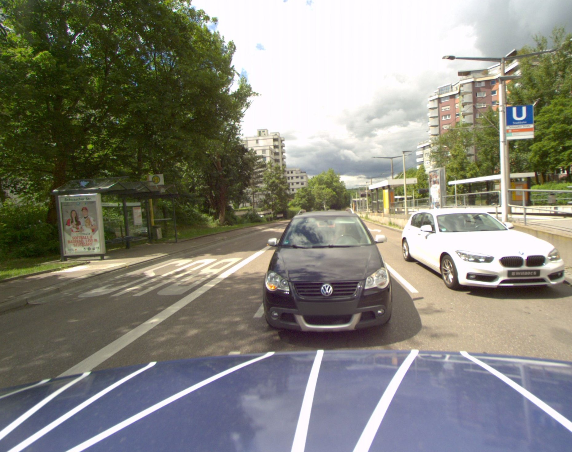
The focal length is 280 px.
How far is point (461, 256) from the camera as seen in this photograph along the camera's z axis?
4477 millimetres

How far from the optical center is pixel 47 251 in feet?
41.6

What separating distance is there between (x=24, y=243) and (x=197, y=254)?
7.17 meters

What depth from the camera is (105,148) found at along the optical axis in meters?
17.0

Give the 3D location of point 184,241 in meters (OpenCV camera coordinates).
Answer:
(-5.33, 0.77, 16.04)

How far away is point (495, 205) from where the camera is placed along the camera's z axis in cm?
2293

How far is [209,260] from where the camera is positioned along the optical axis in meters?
10.5

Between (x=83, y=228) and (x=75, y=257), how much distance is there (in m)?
0.97

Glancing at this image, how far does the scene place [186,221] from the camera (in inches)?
1062

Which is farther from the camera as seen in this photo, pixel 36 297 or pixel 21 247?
pixel 21 247

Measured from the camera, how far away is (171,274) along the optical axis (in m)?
8.38

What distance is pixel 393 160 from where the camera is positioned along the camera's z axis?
141 ft

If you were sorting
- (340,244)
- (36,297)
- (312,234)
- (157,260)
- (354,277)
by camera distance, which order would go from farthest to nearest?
(157,260)
(36,297)
(312,234)
(340,244)
(354,277)

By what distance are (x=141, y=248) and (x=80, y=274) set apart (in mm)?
5937

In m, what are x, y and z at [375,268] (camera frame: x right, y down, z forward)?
(1.16, 0.54, 3.46)

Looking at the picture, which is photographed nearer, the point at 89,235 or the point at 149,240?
the point at 89,235

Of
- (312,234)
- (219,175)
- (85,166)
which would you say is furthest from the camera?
(219,175)

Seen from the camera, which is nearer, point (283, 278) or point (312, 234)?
point (283, 278)

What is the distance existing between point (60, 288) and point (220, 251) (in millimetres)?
5863

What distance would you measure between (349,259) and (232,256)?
7.53 metres

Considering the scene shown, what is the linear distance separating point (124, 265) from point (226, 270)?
3.60 metres

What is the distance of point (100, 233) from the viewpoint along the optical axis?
33.2 feet

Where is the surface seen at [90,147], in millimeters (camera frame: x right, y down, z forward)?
(-10308, -4290, 16353)
